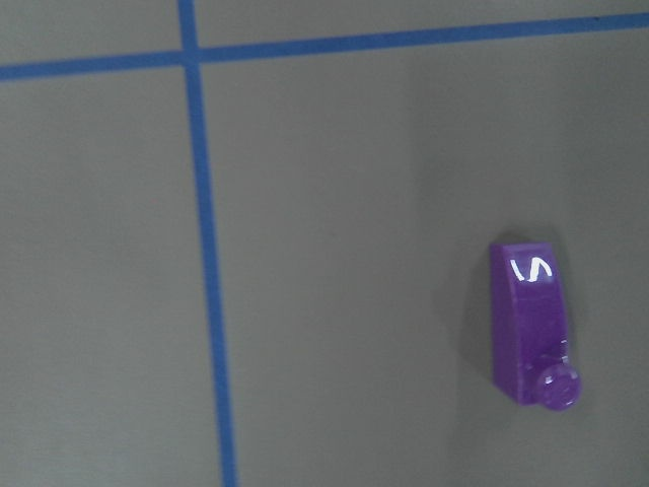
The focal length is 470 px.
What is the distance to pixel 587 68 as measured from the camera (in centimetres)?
28.9

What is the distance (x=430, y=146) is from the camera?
284 mm

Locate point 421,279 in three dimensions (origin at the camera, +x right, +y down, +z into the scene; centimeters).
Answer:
(5.9, 2.0, 28.8)

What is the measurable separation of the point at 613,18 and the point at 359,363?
264 mm

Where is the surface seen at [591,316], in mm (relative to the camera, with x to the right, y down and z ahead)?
(170, 44, 300)

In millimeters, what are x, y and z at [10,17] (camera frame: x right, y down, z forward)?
(-176, -128, 262)

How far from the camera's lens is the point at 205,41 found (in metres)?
0.271

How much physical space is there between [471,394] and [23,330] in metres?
0.270

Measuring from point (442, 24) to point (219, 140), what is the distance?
15.0cm

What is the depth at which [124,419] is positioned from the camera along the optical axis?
0.916 ft

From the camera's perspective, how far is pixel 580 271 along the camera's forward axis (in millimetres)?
297

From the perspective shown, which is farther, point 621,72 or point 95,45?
point 621,72

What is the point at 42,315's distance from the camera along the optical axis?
10.69 inches

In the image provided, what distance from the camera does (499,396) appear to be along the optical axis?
29.7 centimetres

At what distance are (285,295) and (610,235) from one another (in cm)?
20.8

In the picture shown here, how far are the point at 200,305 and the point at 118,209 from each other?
7.3 centimetres

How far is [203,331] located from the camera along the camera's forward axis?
0.279 meters

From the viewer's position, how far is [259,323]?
28.2 cm

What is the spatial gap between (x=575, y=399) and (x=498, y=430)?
0.169ft

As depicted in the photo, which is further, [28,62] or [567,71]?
[567,71]
